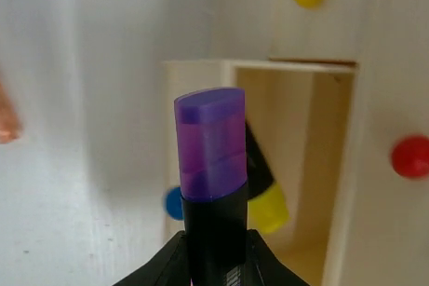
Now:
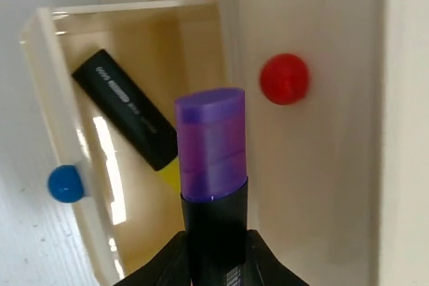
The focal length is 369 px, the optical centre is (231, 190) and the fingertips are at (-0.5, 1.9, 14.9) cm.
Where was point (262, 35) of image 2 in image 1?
[399, 111]
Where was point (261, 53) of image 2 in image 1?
[390, 128]
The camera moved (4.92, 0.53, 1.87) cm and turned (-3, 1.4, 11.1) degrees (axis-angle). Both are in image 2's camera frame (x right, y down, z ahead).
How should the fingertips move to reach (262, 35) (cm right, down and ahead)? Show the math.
Match in image 1: (399, 111)
Lens distortion: small
Without the rotation = (399, 111) rotated by (3, -1.4, -11.1) degrees = (370, 61)
Parallax in x = 370 - 262 = 108 px
Pixels from centre = 370 - 231 = 139 px
Depth = (focal length * move right - pixels from centre * move ahead) / parallax = (369 * 4.92 - 139 * 1.87) / 108 = (1815.48 - 259.93) / 108 = 1555.55 / 108 = 14.4 cm
Right of the camera = (x - centre x) * depth / focal length = (262 - 231) * 14.4 / 369 = 1.2 cm
Down from the camera = (y - centre y) * depth / focal length = (35 - 190) * 14.4 / 369 = -6.0 cm
Offset = (right, down, depth) - fingertips = (1.2, -6.0, 14.4) - (-0.5, 1.9, 14.9) = (1.7, -7.9, -0.5) cm
Between the fingers? no
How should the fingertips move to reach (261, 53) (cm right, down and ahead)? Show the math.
Match in image 1: (390, 128)
Lens distortion: small
Without the rotation = (390, 128) rotated by (3, -1.4, -11.1) degrees = (365, 80)
Parallax in x = 365 - 261 = 104 px
Pixels from centre = 365 - 231 = 134 px
Depth = (focal length * move right - pixels from centre * move ahead) / parallax = (369 * 4.92 - 134 * 1.87) / 104 = (1815.48 - 250.58) / 104 = 1564.9 / 104 = 15.0 cm
Right of the camera = (x - centre x) * depth / focal length = (261 - 231) * 15.0 / 369 = 1.2 cm
Down from the camera = (y - centre y) * depth / focal length = (53 - 190) * 15.0 / 369 = -5.6 cm
Offset = (right, down, depth) - fingertips = (1.2, -5.6, 15.0) - (-0.5, 1.9, 14.9) = (1.7, -7.5, 0.1) cm
Between the fingers? no
